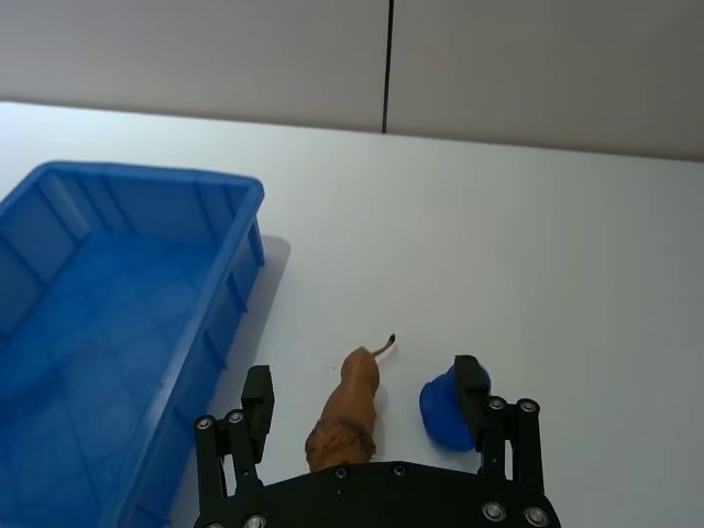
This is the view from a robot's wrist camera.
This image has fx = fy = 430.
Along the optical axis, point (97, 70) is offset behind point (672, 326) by 16.2 centimetres.
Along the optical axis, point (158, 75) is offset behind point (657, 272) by 12.3 centimetres.
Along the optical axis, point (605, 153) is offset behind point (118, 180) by 14.1 centimetres.
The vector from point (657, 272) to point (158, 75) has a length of 51.9 centimetres.
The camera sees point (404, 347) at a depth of 30.1 centimetres.
